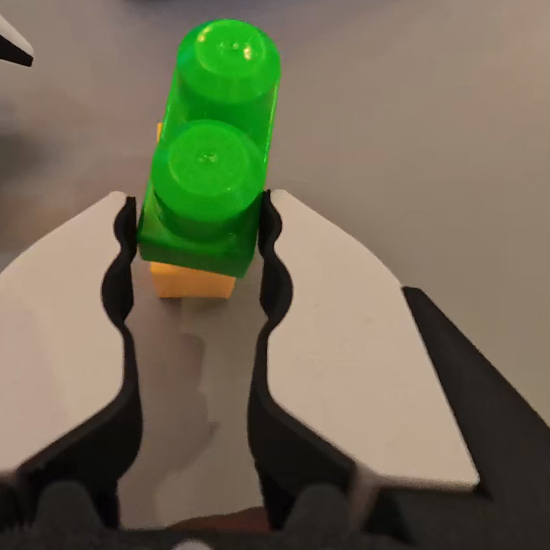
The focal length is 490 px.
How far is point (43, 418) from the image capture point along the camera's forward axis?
0.07 m

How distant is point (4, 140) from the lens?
0.695ft

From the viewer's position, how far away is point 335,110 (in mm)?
246

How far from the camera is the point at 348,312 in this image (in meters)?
0.09

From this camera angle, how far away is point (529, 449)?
0.07 metres

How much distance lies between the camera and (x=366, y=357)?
83 mm

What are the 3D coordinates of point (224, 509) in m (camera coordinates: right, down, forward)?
(-0.022, 0.086, 0.191)

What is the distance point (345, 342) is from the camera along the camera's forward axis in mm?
85

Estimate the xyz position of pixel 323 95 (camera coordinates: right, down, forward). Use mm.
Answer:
(22, -93, 247)

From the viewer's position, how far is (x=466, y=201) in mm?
244

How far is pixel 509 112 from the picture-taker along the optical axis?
26.2cm
